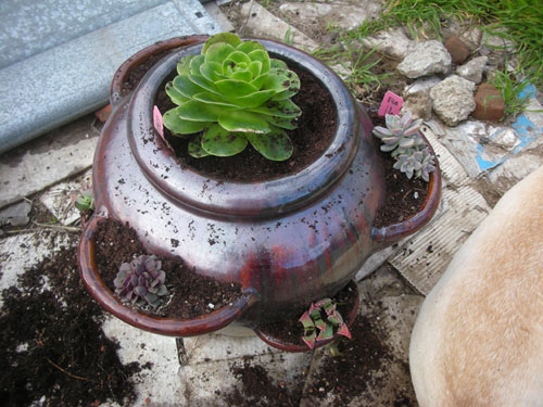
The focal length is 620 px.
How much distance separates the camera from the glazed brown pot @ (249, 216)? In cm, please.
Answer: 76.7 cm.
How much distance separates the camera from the pot rim? In cm, please.
Answer: 75.6 cm.
How much distance separates the camera from the plastic plant tag @ (158, 122)? In cm, please.
Answer: 80.4 cm.
